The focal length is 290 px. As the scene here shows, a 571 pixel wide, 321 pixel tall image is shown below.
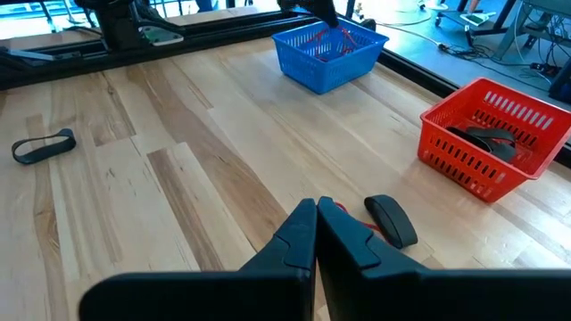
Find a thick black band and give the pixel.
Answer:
[391,219]

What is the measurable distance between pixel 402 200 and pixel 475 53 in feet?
10.027

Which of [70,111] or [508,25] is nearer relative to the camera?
[70,111]

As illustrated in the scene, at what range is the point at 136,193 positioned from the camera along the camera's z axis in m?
0.277

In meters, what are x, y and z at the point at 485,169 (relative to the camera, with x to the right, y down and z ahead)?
(0.185, 0.009, 0.273)

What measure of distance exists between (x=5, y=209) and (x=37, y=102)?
0.602ft

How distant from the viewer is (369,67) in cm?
46.4

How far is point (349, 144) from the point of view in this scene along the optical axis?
1.140 feet

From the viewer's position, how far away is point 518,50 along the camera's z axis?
269.1cm

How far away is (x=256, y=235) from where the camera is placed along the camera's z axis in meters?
0.251

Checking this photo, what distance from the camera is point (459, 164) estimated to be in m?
0.293

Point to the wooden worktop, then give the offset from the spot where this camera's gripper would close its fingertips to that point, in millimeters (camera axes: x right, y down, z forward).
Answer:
(178, 178), offset (-124, 0, 184)

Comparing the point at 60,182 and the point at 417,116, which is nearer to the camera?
the point at 60,182

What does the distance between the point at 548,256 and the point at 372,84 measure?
30.3 cm

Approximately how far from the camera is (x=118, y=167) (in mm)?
299

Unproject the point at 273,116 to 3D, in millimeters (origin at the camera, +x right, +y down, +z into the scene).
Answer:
(-23, -57, 379)

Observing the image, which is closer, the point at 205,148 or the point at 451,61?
the point at 205,148

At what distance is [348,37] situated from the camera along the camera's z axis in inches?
19.50

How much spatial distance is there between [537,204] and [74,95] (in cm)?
57.0
